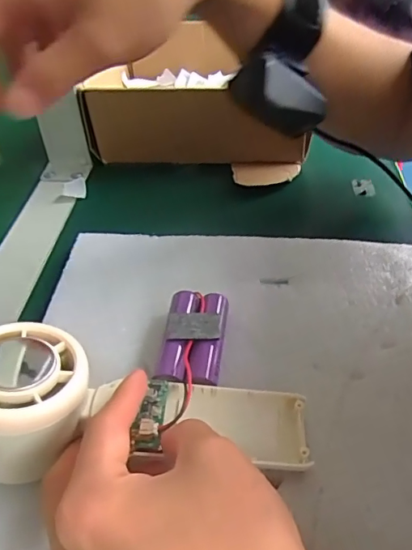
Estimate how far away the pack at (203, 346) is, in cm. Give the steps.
Edges: (194, 291), (181, 382)
Physical size ≈ 5.4 cm
Size in the image = √((194 − 181)² + (382 − 291)²) = 92 px
Focal length ≈ 480 px
Distance from the camera = focal length × physical size ÷ size in the image = 480 × 5.4 ÷ 92 = 28.2 cm
